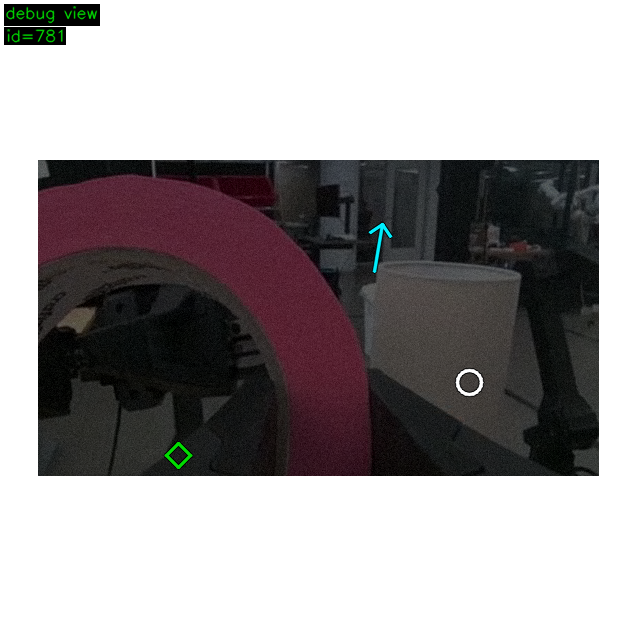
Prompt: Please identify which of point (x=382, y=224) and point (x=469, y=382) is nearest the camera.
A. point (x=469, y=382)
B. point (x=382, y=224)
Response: A

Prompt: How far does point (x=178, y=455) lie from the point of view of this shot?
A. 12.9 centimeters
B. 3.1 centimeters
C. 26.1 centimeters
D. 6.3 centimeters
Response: D

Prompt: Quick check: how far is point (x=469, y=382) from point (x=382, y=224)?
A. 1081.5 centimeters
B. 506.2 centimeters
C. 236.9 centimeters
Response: B

